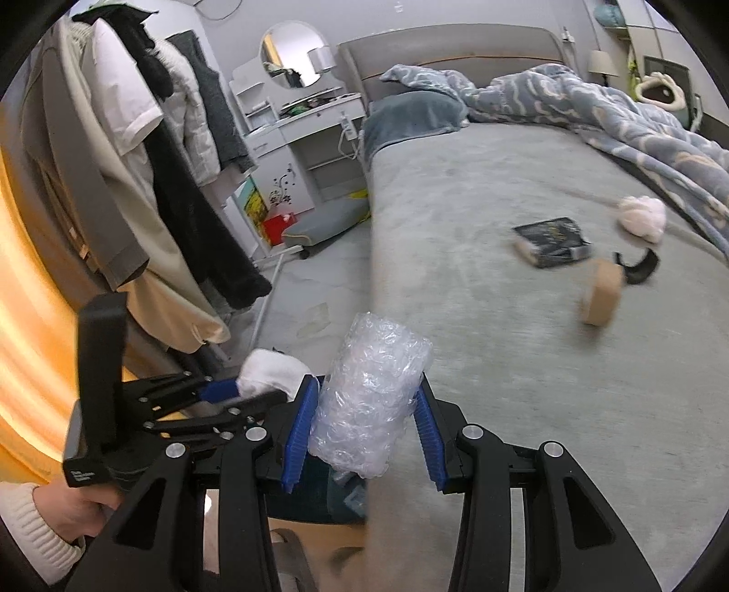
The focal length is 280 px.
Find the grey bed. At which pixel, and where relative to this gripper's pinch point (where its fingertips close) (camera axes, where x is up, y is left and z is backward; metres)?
(479, 319), offset (0.027, -0.087, -0.073)

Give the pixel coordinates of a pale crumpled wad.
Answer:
(643, 216)

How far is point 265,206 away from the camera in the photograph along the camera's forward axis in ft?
5.29

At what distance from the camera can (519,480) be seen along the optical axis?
0.201ft

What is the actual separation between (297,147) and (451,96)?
40.25 inches

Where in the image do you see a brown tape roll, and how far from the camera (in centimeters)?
(602, 294), 13.1 centimeters

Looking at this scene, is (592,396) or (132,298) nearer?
(592,396)

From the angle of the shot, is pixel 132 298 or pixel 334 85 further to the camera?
pixel 334 85

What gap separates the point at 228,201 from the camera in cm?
112.1

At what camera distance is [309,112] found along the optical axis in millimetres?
1270

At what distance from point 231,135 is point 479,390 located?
43.32 inches

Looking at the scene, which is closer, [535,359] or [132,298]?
[535,359]

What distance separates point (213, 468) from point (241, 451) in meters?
0.01

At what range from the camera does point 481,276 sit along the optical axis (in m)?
0.24

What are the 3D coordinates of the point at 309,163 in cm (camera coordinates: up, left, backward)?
(95.5, 36.3, -167.4)

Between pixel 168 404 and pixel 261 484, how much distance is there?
16.2 centimetres

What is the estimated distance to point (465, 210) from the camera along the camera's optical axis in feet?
1.11

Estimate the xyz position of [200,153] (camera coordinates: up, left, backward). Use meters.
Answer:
(0.544, 0.580, -0.756)

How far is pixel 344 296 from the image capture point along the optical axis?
103.2 centimetres

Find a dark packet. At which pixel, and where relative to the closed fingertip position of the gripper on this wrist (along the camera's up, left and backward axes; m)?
(551, 242), offset (0.097, -0.174, -0.084)

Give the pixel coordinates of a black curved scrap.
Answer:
[638,269]

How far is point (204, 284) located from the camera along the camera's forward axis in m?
0.71
